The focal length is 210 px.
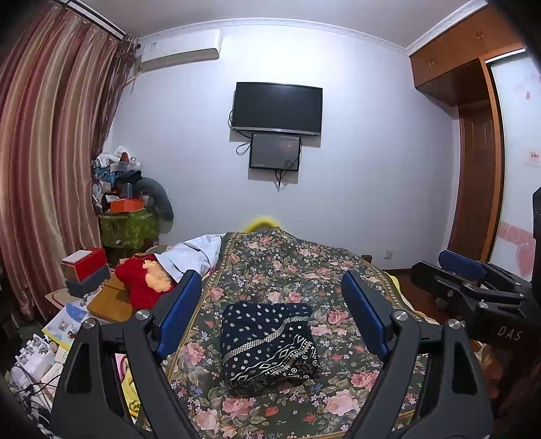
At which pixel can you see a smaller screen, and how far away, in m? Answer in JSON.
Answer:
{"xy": [275, 152], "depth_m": 1.614}

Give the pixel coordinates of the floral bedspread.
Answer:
[304,267]

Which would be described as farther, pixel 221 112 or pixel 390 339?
pixel 221 112

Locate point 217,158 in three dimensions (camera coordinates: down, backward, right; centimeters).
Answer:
(-50.8, -169.7, -45.7)

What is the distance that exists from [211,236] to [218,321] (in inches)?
23.50

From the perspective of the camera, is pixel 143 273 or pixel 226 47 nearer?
pixel 143 273

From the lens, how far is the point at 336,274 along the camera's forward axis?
765mm

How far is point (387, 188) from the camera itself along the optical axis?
1.74 meters

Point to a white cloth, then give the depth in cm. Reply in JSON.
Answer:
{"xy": [193, 253], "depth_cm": 87.3}

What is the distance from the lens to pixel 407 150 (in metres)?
1.65

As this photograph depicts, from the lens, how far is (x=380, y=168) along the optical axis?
169.5 centimetres

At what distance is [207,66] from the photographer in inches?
59.00

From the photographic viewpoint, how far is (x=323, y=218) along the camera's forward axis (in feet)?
5.94

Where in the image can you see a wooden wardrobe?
(473,169)

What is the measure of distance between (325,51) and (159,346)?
222.8 centimetres

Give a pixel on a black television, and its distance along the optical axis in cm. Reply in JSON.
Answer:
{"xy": [277, 108], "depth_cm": 154.4}

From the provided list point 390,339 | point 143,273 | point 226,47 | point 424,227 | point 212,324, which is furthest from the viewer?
point 424,227

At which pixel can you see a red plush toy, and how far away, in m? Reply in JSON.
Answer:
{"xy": [142, 280], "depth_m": 0.593}

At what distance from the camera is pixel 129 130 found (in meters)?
1.61

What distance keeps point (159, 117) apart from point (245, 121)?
2.813ft

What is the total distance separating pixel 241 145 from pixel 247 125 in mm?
186

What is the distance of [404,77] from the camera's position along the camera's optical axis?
147.3 cm

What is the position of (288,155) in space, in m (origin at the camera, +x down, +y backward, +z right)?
(-0.506, -1.617, 0.142)
